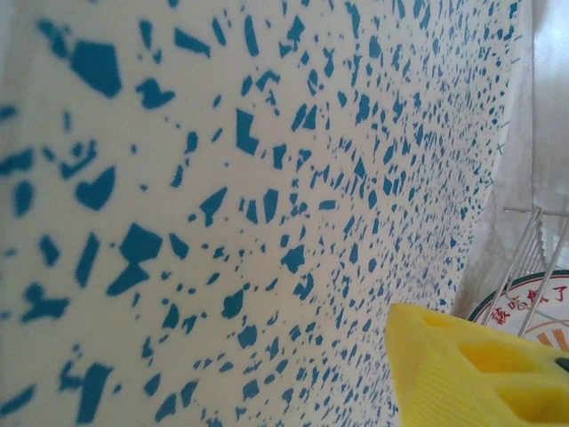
Query: What is the distance between the camera and the spot at [562, 202]?
Result: about 31.4 cm
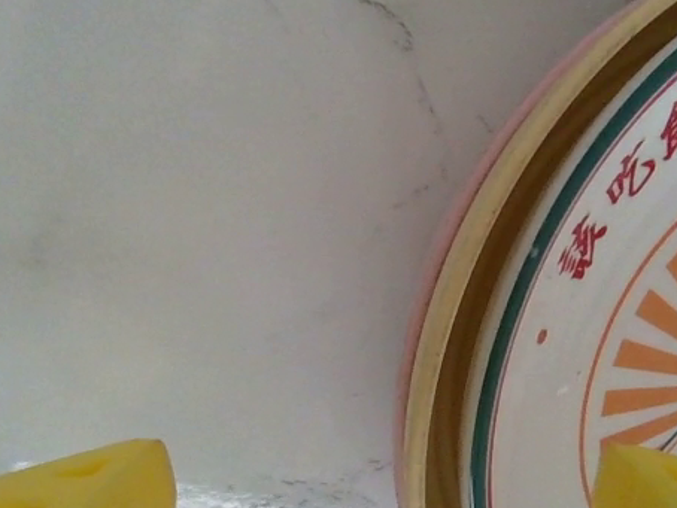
Query: What is the distance between the camera and the spot at [443, 133]?
Result: about 13.6 cm
